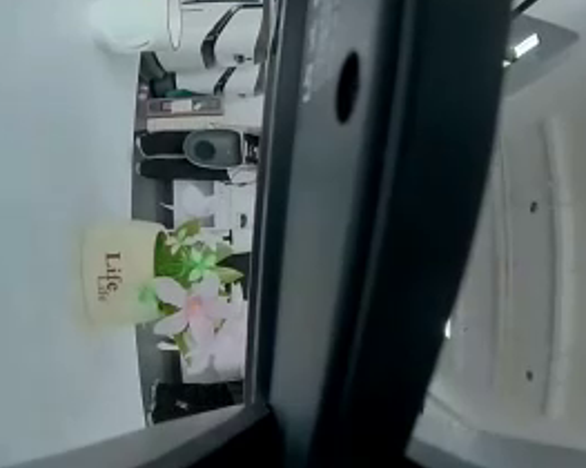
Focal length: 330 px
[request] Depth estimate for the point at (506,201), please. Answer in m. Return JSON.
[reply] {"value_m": 5.17}
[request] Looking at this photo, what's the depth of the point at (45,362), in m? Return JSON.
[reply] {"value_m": 0.23}
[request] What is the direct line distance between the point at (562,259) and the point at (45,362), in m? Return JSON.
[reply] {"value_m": 5.66}
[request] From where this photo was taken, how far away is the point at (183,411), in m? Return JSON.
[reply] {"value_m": 2.18}
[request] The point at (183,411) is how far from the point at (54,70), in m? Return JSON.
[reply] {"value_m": 2.47}
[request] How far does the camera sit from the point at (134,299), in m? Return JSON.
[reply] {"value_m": 0.31}
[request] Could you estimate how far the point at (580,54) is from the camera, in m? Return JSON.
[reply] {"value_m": 2.81}
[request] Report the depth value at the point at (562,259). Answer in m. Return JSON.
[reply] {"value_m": 4.12}
